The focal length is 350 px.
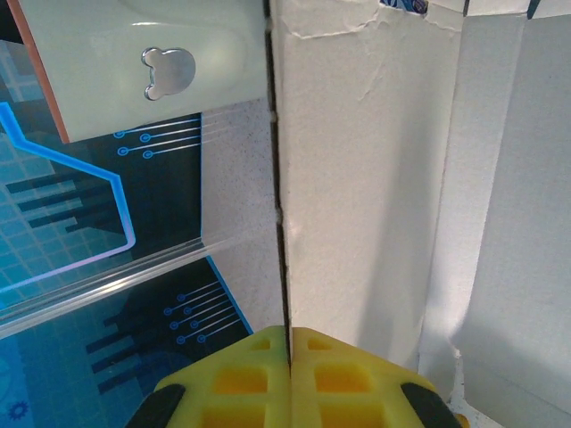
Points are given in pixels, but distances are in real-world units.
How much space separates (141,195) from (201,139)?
6.85 inches

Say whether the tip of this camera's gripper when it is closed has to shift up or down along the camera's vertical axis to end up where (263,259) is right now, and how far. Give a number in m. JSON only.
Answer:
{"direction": "down", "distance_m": 0.030}

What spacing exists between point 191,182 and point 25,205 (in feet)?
0.924

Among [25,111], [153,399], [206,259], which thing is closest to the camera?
[153,399]

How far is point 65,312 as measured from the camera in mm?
736

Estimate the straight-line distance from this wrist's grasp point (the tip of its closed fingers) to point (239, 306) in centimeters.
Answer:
67.7

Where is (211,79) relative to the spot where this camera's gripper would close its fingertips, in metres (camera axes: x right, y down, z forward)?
(-0.064, -0.150, 0.199)

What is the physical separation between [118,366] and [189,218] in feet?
1.108

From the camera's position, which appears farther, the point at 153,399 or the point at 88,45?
the point at 88,45

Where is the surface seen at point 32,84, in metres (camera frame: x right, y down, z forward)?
(-0.323, -0.169, 0.438)

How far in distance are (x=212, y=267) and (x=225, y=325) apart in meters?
0.153

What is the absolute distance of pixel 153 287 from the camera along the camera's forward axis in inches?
32.02

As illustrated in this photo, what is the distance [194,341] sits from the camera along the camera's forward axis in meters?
0.754

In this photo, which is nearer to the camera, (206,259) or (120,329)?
(120,329)

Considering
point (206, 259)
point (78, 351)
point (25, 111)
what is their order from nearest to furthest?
point (25, 111)
point (78, 351)
point (206, 259)

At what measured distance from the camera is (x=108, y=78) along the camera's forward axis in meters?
0.240

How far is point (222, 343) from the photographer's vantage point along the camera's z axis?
763 mm

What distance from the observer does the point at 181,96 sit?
290 millimetres

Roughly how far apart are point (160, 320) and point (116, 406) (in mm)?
178

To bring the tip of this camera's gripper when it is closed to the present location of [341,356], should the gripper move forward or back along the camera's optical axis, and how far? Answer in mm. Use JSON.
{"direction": "back", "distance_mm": 19}

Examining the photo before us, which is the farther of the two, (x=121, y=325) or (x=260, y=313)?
(x=121, y=325)

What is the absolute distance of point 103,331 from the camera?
731 millimetres

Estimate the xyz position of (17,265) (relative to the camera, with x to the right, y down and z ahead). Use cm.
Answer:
(-49.3, 8.7, 63.2)

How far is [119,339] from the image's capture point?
727 millimetres

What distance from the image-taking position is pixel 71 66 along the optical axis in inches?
8.63

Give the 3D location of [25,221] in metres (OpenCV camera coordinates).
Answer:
(-0.436, 0.007, 0.576)

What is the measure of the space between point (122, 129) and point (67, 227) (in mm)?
439
